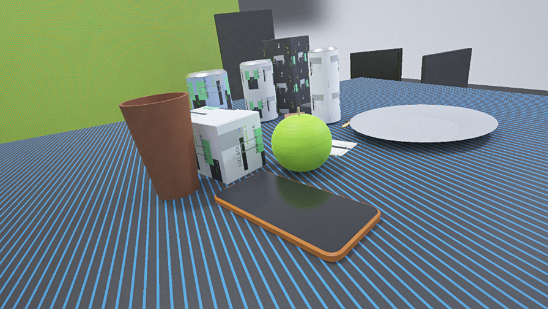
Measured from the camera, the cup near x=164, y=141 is 29.9 centimeters away.
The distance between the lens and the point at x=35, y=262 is 25.2 centimeters.
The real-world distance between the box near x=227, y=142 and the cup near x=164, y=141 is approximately 7.1 centimeters.
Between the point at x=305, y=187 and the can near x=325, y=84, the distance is 25.9 centimeters.
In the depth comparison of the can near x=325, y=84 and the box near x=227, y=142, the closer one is the box.
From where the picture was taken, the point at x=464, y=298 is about 17.1 centimeters away.
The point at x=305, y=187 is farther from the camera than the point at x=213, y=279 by 9.4 centimeters.
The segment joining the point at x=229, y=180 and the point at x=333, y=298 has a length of 20.1 centimeters.
